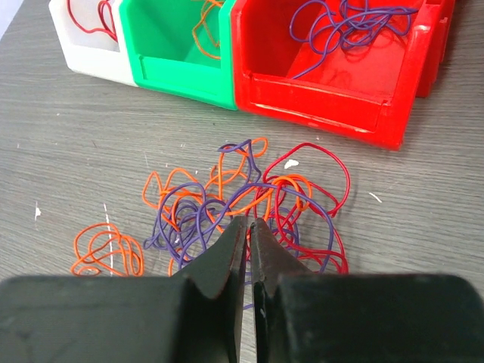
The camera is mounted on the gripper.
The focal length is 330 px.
Which side of the white bin at (95, 56) do I nudge, left or right, so it ends up farther from the middle of the image?
right

Rotate the picture 90 degrees clockwise: which edge, top or bottom, is the white bin at (95, 56) now closer to?
top

